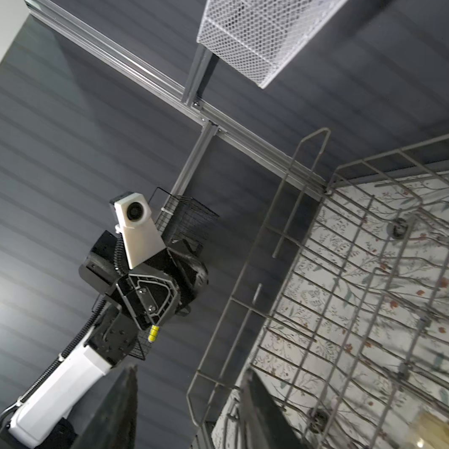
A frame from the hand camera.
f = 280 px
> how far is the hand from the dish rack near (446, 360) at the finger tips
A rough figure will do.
Around 42 centimetres to the dish rack near (446, 360).
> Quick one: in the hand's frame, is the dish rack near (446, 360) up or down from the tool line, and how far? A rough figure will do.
Move 21 centimetres down.
